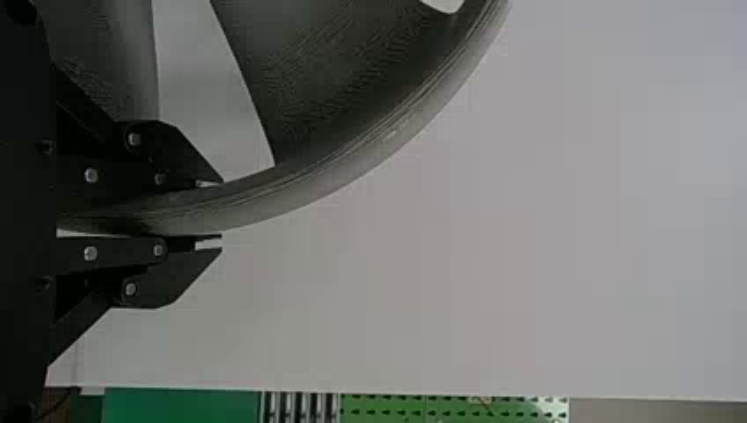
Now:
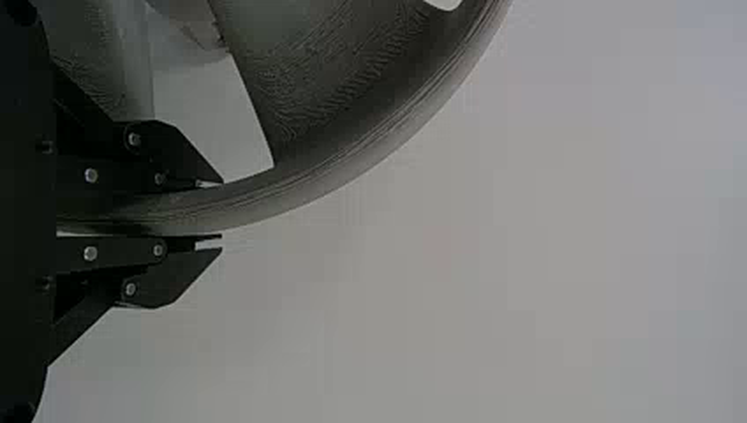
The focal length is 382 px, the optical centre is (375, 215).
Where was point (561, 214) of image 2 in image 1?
[529, 233]
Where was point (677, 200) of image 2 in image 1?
[610, 229]
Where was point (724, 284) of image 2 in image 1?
[634, 289]
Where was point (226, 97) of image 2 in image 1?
hidden
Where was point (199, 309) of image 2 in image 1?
[288, 276]
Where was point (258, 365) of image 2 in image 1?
[323, 315]
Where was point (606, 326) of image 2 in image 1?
[551, 310]
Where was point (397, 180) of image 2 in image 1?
[422, 202]
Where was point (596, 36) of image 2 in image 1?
[568, 110]
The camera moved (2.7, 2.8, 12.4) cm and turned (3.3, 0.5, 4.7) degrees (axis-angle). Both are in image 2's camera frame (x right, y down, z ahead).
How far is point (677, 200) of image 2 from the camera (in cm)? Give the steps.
Same point in image 1: (610, 229)
Lens distortion: small
Without the rotation = (610, 229) rotated by (-3.3, -0.5, -4.7) degrees = (607, 232)
Shift in x = 607 − 677 = -70 px
Pixels from centre = 607 − 375 = 232 px
Depth = (focal length × move right − pixels from centre × move ahead) ÷ shift = (382 × 2.7 − 232 × 12.4) ÷ (-70) = (1031.4 − 2876.8) ÷ (-70) = -1845.4 ÷ (-70) = 26.4 cm
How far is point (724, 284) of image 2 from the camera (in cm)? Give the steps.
Same point in image 1: (634, 289)
Lens distortion: small
Without the rotation = (634, 289) rotated by (-3.3, -0.5, -4.7) degrees = (638, 290)
Shift in x = 638 − 724 = -86 px
Pixels from centre = 638 − 375 = 263 px
Depth = (focal length × move right − pixels from centre × move ahead) ÷ shift = (382 × 2.7 − 263 × 12.4) ÷ (-86) = (1031.4 − 3261.2) ÷ (-86) = -2229.8 ÷ (-86) = 25.9 cm
